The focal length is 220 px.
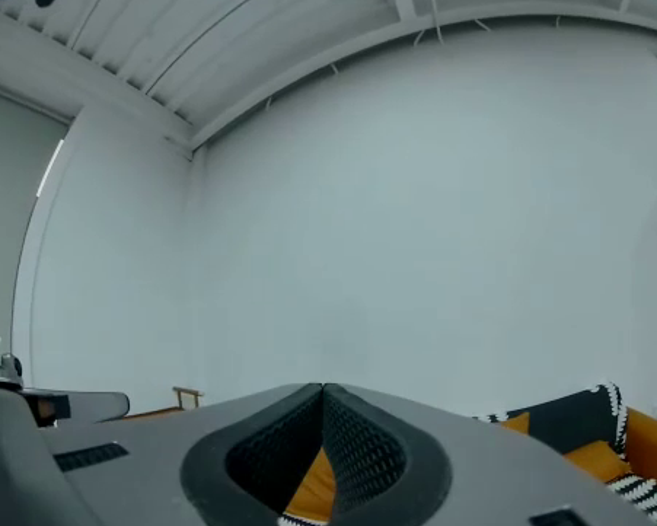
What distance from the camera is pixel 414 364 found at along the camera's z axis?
76.4cm

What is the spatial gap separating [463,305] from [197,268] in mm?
1597

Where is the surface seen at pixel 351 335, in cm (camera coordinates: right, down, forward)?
(9.9, 30.6, 89.2)

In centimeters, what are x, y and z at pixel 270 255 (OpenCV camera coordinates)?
(-31.4, -4.1, 116.3)

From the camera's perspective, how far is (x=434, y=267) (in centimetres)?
81.4

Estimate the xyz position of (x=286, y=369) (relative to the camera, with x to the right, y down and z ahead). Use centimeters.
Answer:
(-20.4, 51.3, 98.1)

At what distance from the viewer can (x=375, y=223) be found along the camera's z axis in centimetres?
95.5

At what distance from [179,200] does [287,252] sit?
1165 millimetres

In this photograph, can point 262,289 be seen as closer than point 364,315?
No

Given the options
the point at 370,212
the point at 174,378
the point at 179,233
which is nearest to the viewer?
the point at 370,212

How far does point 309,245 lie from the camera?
107.1cm

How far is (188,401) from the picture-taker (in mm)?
1064

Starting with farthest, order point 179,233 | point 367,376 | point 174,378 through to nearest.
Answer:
point 179,233
point 174,378
point 367,376

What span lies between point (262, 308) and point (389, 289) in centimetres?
65.4

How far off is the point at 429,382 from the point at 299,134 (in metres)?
1.479

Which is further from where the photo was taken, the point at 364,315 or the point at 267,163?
the point at 267,163

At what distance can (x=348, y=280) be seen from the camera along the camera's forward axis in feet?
3.115

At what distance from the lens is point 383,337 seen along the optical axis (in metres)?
0.837

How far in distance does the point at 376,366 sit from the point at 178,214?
5.653ft

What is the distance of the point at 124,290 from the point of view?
3.326 ft

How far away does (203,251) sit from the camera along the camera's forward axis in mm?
1437

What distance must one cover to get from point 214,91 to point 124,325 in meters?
1.848
